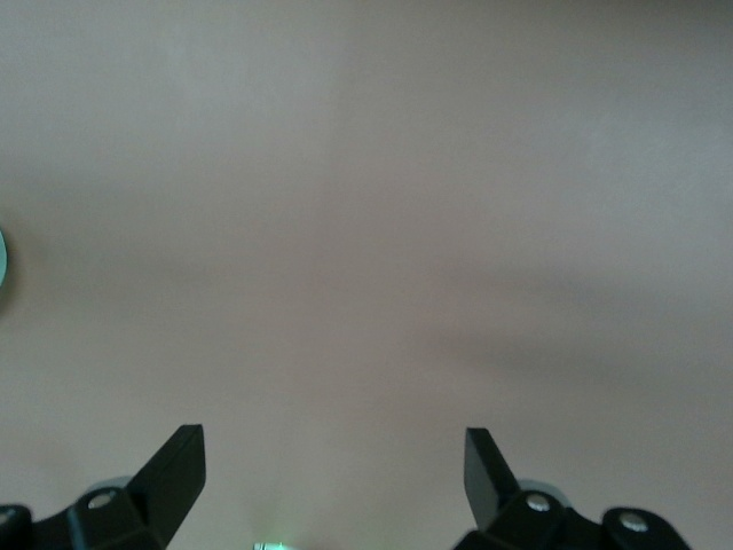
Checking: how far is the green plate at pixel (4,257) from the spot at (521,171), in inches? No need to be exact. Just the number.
26
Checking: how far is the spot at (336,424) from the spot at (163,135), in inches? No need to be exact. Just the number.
17
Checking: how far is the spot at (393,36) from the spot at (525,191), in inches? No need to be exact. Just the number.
9
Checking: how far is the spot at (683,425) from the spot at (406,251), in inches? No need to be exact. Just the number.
17
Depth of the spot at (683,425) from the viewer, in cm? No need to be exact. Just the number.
58
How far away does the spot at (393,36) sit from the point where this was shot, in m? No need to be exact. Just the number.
0.49
